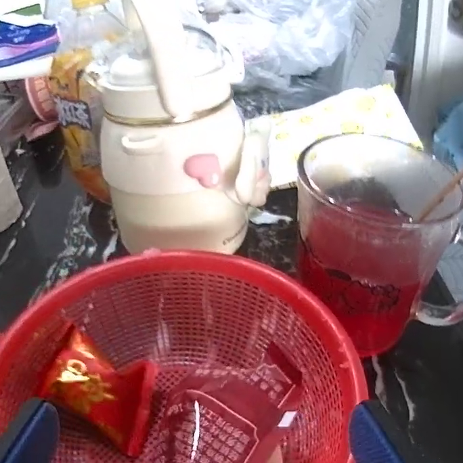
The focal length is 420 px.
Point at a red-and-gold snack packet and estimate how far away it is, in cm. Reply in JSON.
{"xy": [95, 391], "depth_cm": 19.7}
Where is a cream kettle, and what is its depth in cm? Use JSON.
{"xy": [179, 171], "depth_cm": 23.0}
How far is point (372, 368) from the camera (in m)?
0.233
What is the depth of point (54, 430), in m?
0.109
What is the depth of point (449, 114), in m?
1.279
